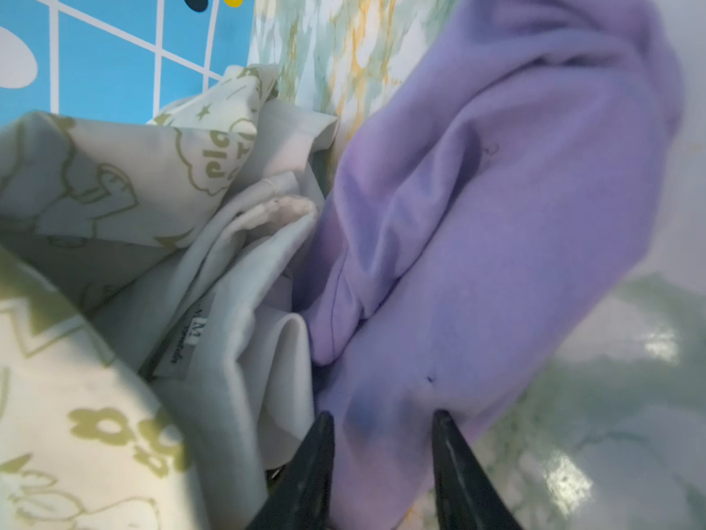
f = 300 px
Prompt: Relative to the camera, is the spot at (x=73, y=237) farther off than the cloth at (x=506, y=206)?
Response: Yes

